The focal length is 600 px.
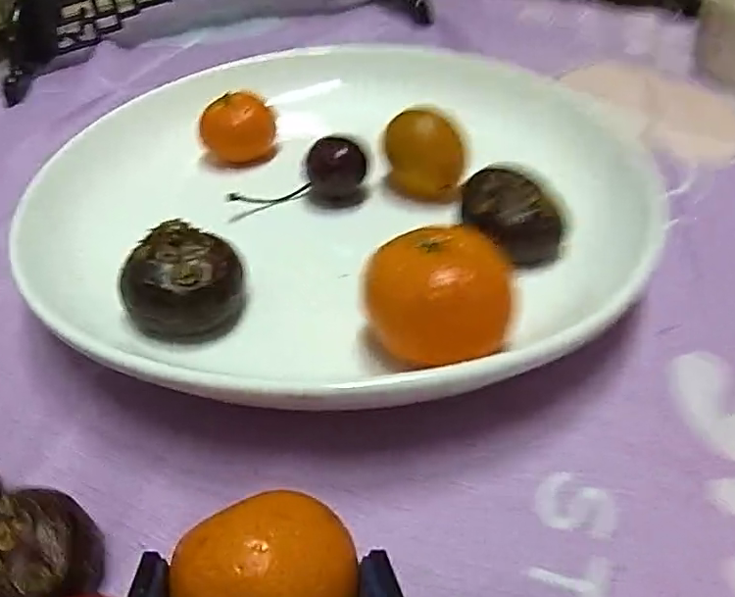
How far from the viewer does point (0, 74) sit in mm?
543

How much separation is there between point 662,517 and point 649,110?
29.1 cm

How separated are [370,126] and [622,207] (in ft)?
0.454

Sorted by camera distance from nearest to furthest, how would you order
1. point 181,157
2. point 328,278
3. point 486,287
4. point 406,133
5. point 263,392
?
point 263,392 < point 486,287 < point 328,278 < point 406,133 < point 181,157

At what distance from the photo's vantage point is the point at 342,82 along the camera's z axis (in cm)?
32.2

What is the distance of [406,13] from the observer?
530 mm

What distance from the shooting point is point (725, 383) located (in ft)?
0.588

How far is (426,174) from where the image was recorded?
0.238m

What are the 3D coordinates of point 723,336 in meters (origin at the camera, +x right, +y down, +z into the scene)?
(0.133, 0.007, 0.196)

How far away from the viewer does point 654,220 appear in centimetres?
19.1

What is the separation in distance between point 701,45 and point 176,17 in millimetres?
472

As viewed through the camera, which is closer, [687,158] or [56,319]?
[56,319]

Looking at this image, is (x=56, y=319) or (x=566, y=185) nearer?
(x=56, y=319)

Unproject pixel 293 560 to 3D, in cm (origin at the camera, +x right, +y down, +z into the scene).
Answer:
(-1.3, 4.8, 10.4)

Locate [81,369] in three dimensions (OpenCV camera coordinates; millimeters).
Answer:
(-99, 22, 193)

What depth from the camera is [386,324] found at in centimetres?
16.5

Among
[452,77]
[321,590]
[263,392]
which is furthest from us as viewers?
[452,77]

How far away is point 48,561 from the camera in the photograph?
4.62 inches

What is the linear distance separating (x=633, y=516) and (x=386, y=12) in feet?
1.709

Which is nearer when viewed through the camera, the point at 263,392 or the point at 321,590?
the point at 321,590

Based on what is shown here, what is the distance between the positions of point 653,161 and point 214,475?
0.273 meters

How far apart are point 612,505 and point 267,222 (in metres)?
0.167

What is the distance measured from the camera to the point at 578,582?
132 millimetres
